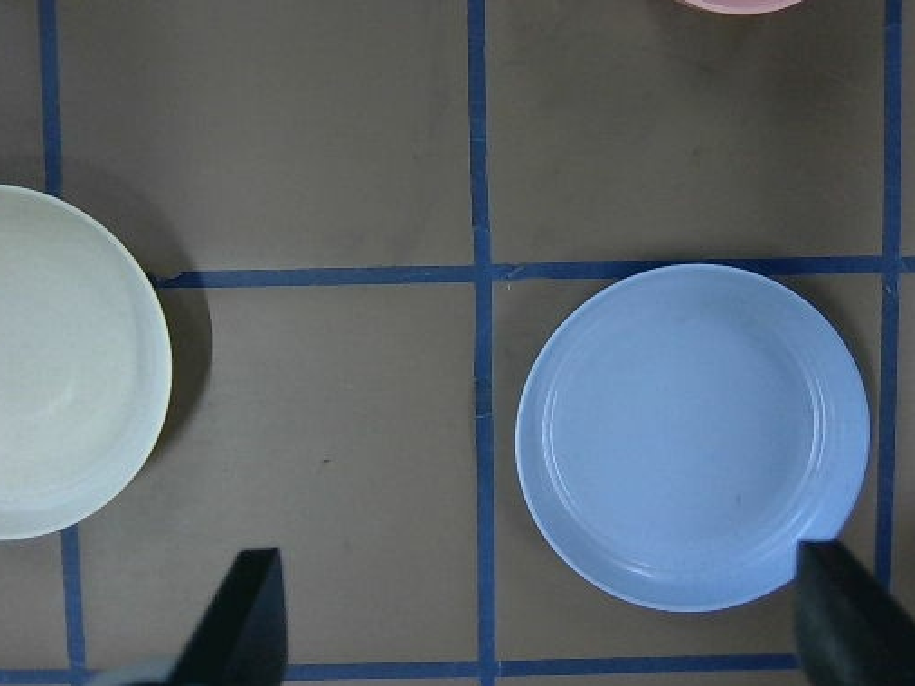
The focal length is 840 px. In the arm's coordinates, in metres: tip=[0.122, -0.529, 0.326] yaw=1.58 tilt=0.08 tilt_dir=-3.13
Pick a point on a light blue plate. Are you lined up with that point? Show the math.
Light blue plate: at (695, 415)
Going straight down, the gripper lands at: (496, 351)
Gap right in the picture: about 0.116 m
Gap up in the picture: about -0.040 m
Picture right, in the arm's axes = (cos(yaw), sin(yaw)) = (cos(1.58), sin(1.58)) = (-0.009, 1.000)
Picture up, in the arm's axes = (-sin(yaw), cos(yaw)) = (-1.000, -0.009)
Move = gap right * picture right + gap up * picture up = 0.116 * (-0.009, 1.000) + (-0.040) * (-1.000, -0.009) = (0.039, 0.116) m
Target = tip + move = (0.122, -0.529) + (0.039, 0.116) = (0.161, -0.413) m
Distance to move = sqrt(0.039^2 + 0.116^2) = 0.122 m
Lined up (within 0.02 m)? 0.122 >= 0.02, so no
